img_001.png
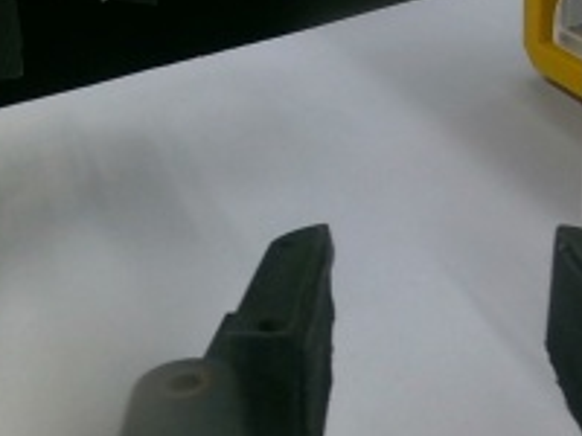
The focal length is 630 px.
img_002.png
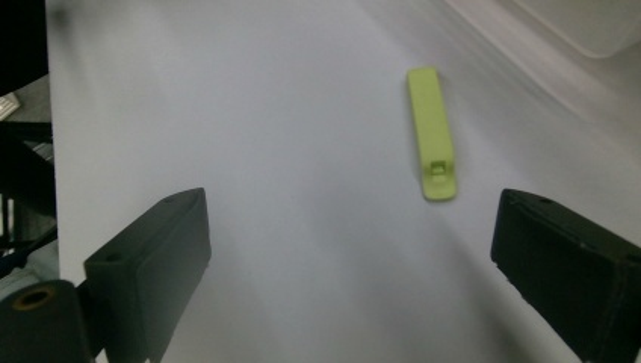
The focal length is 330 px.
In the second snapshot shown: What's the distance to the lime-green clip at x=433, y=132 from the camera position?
13.9 centimeters.
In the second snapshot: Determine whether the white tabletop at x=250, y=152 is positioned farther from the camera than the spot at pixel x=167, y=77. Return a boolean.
False
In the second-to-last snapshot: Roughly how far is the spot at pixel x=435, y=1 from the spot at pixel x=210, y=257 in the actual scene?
27.9 centimeters.
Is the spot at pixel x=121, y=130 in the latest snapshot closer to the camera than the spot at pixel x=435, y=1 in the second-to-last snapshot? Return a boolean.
True
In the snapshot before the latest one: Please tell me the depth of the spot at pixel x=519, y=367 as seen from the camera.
18.7 centimeters.
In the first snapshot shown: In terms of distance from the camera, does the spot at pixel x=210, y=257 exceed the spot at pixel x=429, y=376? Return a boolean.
True
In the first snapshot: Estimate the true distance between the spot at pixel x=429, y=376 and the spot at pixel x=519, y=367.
2.8 centimeters.
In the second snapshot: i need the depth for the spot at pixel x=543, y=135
13.7 centimeters.
